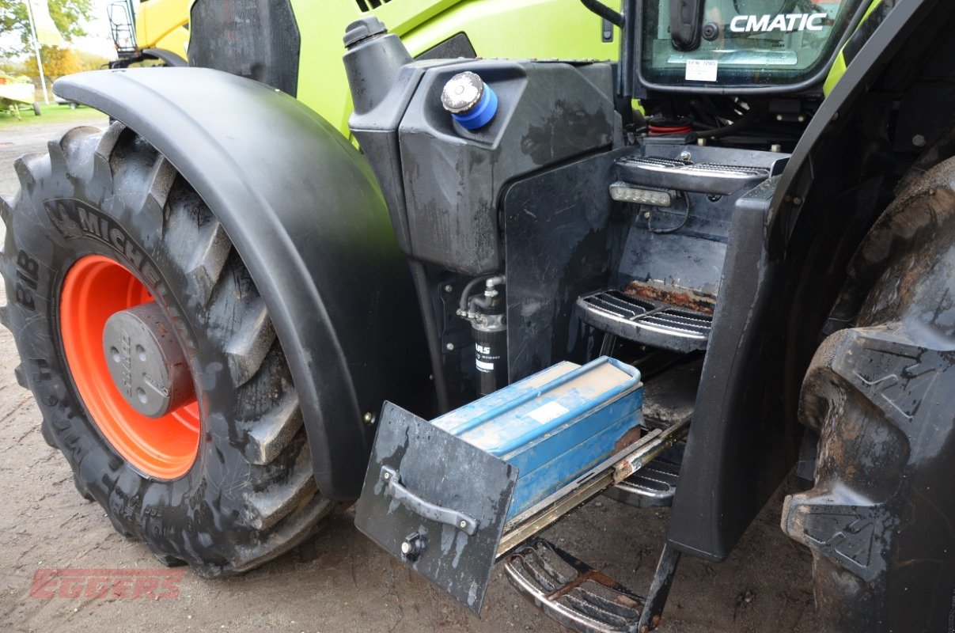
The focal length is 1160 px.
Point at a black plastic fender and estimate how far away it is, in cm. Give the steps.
Pixel: (290, 240)
Edge pixels: (183, 68), (416, 407)
Apparent span = √((416 − 183)² + (407 − 68)²) = 411 px
Real span ≈ 120.7 cm
Distance = focal length × real span / apparent span = 1160 × 120.7 / 411 = 340.7 cm
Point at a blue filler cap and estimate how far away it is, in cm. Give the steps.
Pixel: (469, 100)
Edge pixels: (451, 77), (488, 123)
Apparent span = √((488 − 451)² + (123 − 77)²) = 59 px
Real span ≈ 15.5 cm
Distance = focal length × real span / apparent span = 1160 × 15.5 / 59 = 304.7 cm
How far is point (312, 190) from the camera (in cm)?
338.7
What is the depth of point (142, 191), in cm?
352.9
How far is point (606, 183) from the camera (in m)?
3.455
